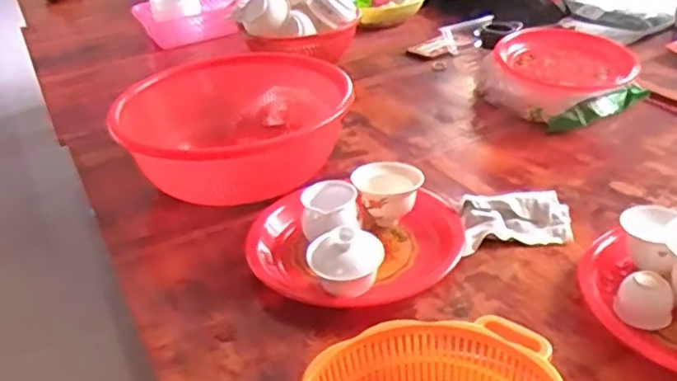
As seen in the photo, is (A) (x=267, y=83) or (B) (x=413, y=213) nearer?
(B) (x=413, y=213)

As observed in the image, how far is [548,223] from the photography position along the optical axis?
0.801m

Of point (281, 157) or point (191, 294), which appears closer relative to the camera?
point (191, 294)

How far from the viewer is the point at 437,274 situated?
718 millimetres

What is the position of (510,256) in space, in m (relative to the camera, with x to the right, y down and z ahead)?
(0.204, 0.078, 0.767)

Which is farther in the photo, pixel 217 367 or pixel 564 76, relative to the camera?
pixel 564 76

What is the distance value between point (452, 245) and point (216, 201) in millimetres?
350

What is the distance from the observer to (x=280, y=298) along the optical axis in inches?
28.63

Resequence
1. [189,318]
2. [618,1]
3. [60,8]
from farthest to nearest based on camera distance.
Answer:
1. [60,8]
2. [618,1]
3. [189,318]

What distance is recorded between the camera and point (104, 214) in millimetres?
879

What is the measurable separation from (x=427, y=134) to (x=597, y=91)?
0.282 metres

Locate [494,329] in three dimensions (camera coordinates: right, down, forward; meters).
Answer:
(0.135, 0.120, 0.559)

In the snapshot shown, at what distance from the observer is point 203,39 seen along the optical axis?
1.609 m

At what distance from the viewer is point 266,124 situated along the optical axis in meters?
1.124

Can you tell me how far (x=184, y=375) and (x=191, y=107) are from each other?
0.551 m

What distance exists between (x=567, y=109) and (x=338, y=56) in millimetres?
494

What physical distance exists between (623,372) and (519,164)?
16.51 inches

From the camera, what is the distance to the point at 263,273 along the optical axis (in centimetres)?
74.5

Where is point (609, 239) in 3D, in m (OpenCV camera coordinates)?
(0.316, 0.057, 0.752)

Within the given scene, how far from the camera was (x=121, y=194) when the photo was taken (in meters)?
0.925

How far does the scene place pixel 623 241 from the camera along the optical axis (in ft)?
2.427

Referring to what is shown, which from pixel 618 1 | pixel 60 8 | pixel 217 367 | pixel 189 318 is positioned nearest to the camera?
pixel 217 367

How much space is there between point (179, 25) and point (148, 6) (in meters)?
0.117
